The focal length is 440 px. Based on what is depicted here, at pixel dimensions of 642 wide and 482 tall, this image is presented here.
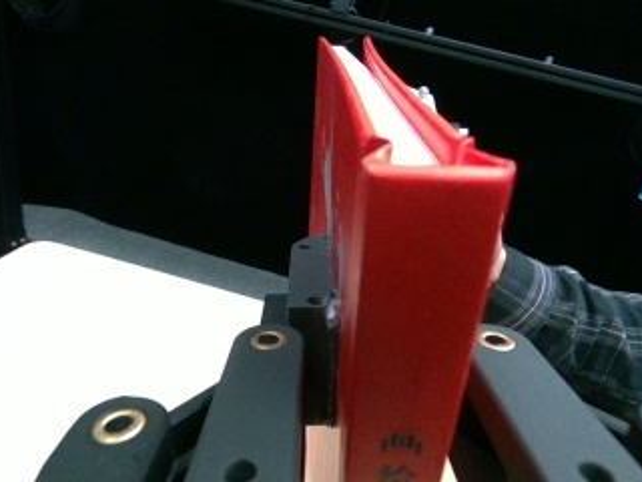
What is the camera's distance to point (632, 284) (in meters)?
1.29

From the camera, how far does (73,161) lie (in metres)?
1.55

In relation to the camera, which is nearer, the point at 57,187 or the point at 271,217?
the point at 271,217

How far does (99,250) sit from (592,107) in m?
1.57

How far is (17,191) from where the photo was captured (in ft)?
4.88

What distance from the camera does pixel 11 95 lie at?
1.37 m

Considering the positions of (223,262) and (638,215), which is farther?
(223,262)

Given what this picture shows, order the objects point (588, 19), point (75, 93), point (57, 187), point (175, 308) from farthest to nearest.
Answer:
1. point (57, 187)
2. point (75, 93)
3. point (588, 19)
4. point (175, 308)

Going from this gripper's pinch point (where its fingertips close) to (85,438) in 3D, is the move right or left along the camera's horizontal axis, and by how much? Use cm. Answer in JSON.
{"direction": "left", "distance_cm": 3.8}

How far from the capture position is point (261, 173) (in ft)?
4.58

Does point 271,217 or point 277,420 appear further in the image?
point 271,217

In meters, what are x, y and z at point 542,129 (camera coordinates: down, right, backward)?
(-0.302, 0.601, -1.181)

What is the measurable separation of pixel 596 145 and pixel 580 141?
4.2cm

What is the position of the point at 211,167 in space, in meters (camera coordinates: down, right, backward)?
(-0.242, -0.361, -1.433)

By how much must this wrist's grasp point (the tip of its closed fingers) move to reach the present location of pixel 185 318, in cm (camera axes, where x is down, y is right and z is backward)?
(8.6, -17.2, -41.0)

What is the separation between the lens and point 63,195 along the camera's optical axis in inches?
64.19

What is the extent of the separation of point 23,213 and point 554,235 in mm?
1774

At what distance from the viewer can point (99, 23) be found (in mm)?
1331

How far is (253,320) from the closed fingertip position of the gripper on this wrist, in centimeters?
45.6

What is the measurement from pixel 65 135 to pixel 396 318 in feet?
5.78

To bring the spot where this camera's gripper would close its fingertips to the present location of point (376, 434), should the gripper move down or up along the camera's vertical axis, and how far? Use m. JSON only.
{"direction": "down", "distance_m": 0.020}

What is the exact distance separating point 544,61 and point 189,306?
104.4cm

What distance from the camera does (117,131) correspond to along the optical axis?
4.816ft

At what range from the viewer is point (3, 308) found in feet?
1.54

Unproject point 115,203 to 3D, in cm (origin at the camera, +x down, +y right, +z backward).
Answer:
(-13.7, -76.0, -159.7)

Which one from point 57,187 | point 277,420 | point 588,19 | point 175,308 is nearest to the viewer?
point 277,420

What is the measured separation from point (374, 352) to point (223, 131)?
1.40m
